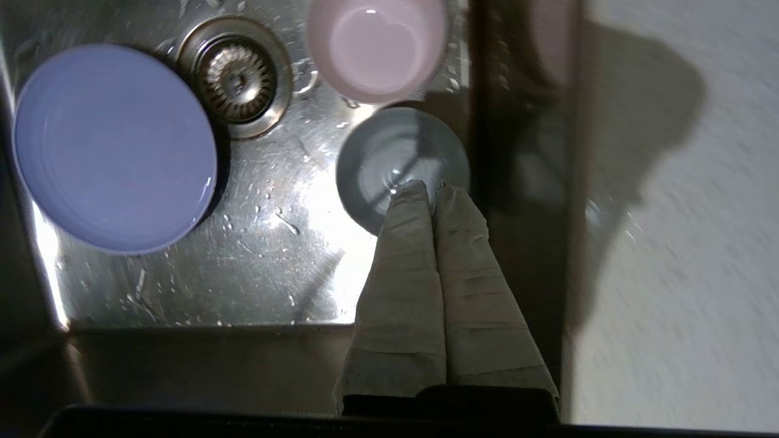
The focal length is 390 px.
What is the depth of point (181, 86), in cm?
38.4
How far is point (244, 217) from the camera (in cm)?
42.3
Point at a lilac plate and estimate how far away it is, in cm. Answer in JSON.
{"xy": [114, 146], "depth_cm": 40.0}
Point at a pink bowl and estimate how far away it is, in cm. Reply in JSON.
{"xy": [377, 38], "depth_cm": 37.3}
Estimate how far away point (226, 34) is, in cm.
39.0
